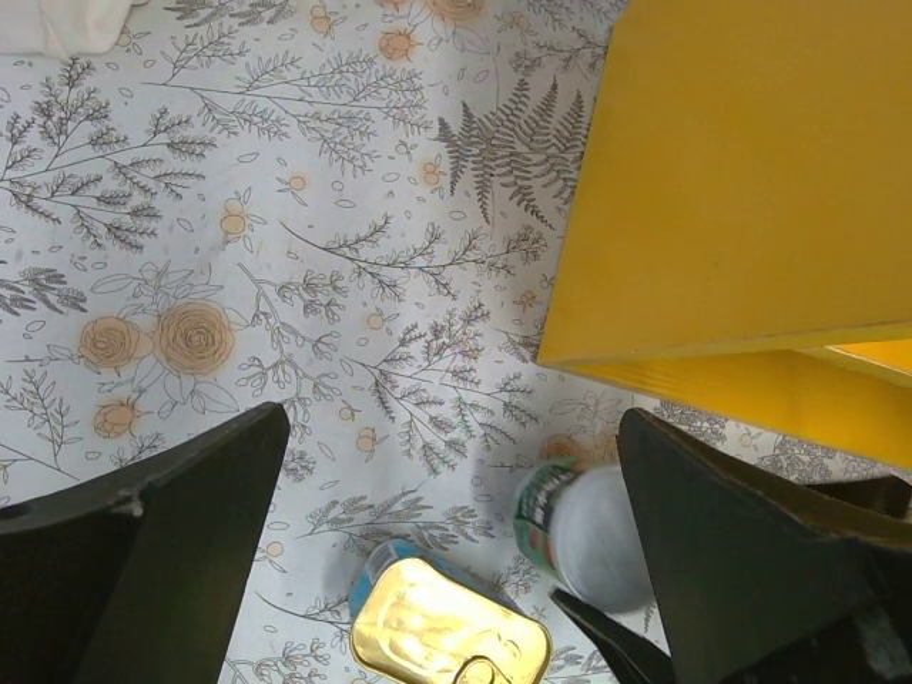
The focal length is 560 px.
fingertips → the gold tin located at (422, 630) - 16.4 centimetres.
the white-lidded can located at (574, 526) left/right of gripper - Right.
approach-axis distance from fingertips to the white-lidded can located at (574, 526) - 1.7 centimetres.
